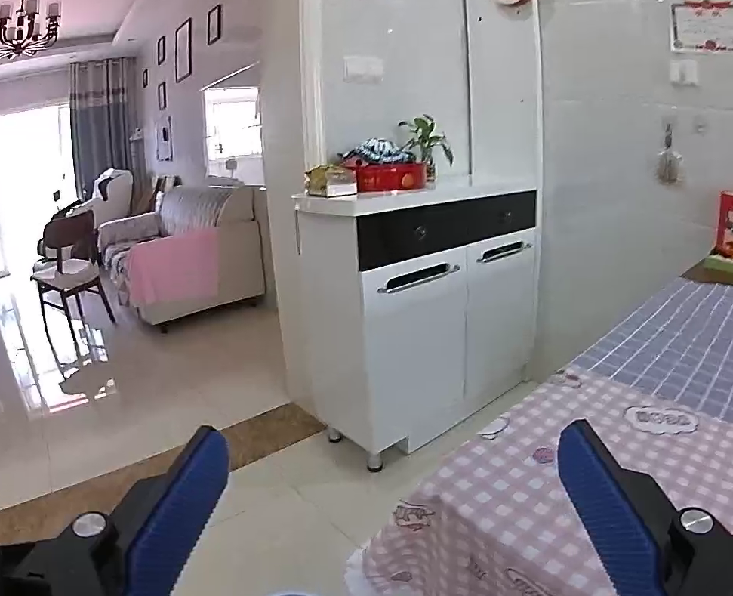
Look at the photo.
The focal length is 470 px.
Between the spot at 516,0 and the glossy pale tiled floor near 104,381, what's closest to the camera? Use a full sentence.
Looking at the spot at 516,0 and the glossy pale tiled floor near 104,381, what sits nearer the lens is the spot at 516,0.
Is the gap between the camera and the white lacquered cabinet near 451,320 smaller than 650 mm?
no
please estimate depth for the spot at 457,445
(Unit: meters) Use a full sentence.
The estimated depth of the spot at 457,445 from the camera is 1.588 m.
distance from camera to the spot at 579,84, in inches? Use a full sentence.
In this image, the depth of the spot at 579,84 is roughly 57.2 in.
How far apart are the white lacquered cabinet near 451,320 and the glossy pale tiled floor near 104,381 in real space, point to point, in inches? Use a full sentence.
The vector from the white lacquered cabinet near 451,320 to the glossy pale tiled floor near 104,381 has a length of 70.6 in.
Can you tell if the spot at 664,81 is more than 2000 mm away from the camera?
no
